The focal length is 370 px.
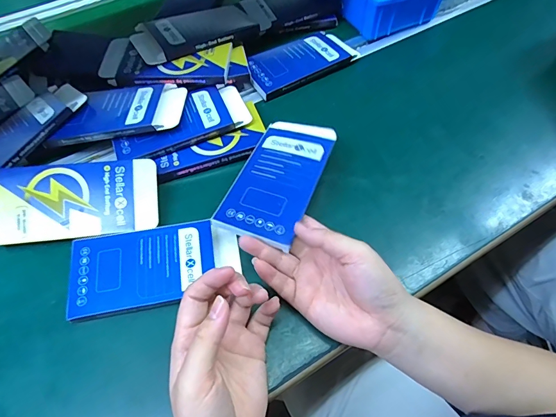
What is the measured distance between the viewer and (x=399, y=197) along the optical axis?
16.19 inches

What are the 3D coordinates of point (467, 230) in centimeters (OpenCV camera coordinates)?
(19.4, 2.3, 37.8)

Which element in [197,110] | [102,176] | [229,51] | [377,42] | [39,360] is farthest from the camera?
[377,42]

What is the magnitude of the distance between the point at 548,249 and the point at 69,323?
0.669 m

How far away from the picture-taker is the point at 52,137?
0.410 m

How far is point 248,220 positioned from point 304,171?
77mm

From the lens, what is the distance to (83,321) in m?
0.323

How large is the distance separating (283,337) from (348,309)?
0.214 ft

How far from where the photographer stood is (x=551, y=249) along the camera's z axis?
0.587 metres

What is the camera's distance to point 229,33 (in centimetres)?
48.3

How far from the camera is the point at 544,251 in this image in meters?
0.588

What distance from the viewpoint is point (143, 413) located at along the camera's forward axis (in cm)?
29.3

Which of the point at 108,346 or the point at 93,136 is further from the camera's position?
the point at 93,136

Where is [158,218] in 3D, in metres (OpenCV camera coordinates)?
(-0.122, 0.010, 0.373)

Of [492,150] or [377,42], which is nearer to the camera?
[492,150]

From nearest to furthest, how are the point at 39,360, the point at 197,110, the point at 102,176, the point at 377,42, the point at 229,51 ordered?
1. the point at 39,360
2. the point at 102,176
3. the point at 197,110
4. the point at 229,51
5. the point at 377,42

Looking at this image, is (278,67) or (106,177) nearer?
(106,177)

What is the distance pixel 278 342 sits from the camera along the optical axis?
323mm

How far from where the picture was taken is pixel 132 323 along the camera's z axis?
0.321 metres

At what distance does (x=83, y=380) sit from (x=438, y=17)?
0.660m

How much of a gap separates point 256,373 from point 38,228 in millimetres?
256

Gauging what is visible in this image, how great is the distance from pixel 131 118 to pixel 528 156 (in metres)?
0.448

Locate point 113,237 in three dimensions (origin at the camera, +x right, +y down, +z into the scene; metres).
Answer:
(-0.163, 0.028, 0.362)
